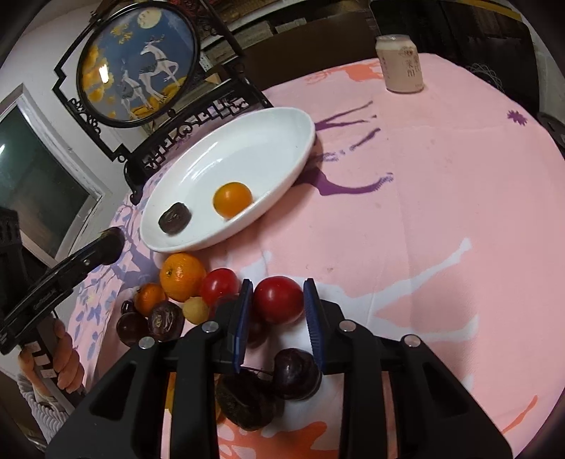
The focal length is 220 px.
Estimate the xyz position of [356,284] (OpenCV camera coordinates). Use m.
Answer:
(0.049, 0.034, 0.130)

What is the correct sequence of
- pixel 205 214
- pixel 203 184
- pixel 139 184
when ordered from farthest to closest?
pixel 139 184, pixel 203 184, pixel 205 214

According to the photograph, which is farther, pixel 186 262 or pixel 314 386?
pixel 186 262

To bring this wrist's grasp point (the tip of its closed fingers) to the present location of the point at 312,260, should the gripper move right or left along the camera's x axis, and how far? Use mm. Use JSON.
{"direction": "right", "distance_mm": 23}

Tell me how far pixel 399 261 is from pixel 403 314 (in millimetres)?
35

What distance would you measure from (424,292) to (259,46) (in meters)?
1.18

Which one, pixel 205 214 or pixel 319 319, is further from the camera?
pixel 205 214

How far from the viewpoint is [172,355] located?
0.06m

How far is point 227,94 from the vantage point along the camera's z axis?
0.39 metres

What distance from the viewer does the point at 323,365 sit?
0.207 feet

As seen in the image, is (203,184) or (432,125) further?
(203,184)

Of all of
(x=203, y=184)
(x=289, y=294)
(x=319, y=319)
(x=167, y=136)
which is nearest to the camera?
(x=319, y=319)

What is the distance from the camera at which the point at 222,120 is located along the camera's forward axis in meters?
0.45

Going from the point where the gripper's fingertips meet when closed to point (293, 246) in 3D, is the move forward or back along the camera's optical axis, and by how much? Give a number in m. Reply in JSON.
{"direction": "forward", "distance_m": 0.041}

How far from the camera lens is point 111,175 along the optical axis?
103.8cm

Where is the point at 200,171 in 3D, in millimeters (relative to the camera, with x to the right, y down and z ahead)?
(-126, -94, 322)

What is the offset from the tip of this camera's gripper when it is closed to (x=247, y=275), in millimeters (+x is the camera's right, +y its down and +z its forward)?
(-27, 0, 44)

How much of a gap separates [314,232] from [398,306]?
0.282ft

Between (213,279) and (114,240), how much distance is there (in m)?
0.11

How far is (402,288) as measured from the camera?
0.11 meters

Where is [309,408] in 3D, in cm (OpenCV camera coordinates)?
(1.7, 10.4, 9.5)

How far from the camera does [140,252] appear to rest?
28.0 centimetres

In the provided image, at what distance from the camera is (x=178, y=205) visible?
0.24 metres

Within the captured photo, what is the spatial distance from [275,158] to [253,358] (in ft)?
0.69

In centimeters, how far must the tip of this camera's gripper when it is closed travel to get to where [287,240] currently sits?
5.5

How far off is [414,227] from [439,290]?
49mm

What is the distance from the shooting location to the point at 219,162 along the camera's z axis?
0.31 m
